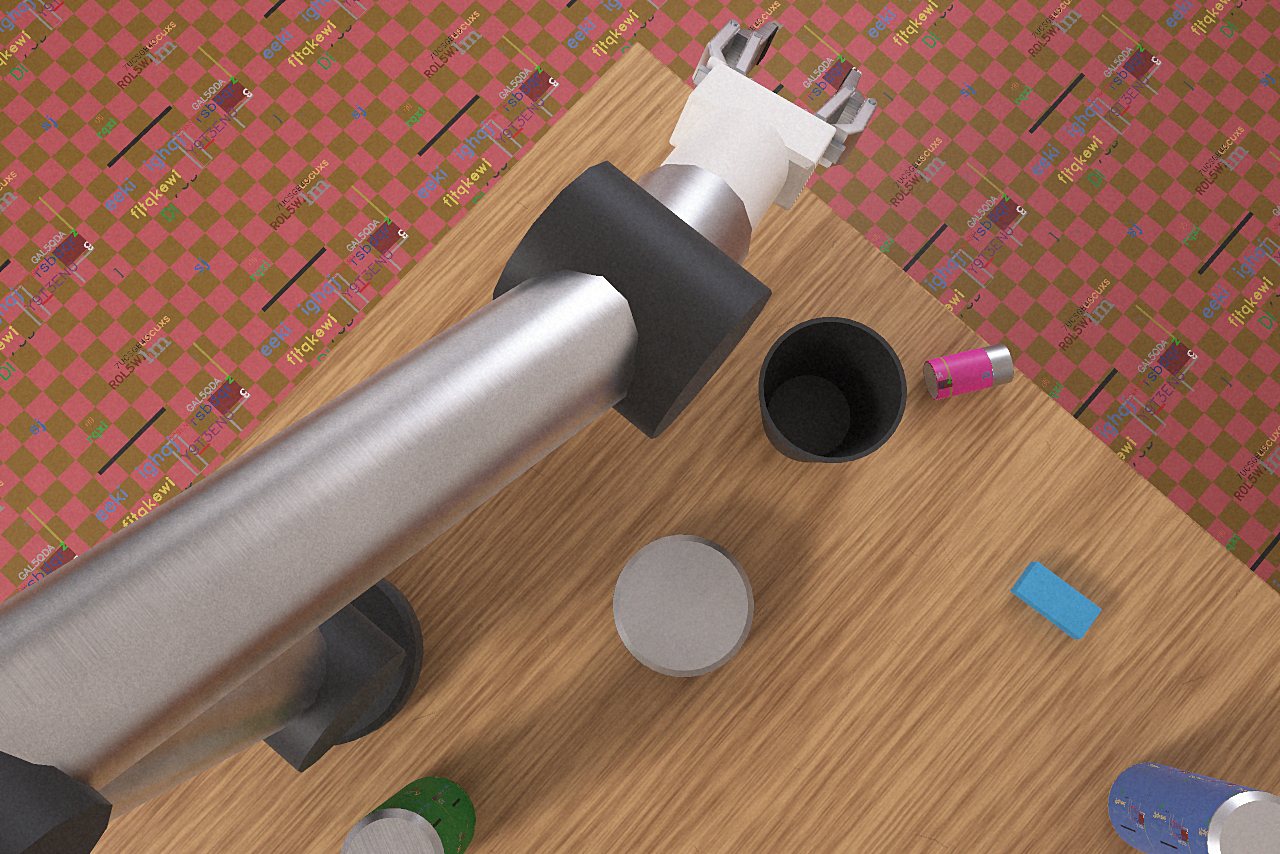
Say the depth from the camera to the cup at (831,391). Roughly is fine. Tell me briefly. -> Close to 77cm.
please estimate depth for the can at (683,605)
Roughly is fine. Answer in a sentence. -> I'd say 71cm.
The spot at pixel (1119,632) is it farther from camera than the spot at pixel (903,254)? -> no
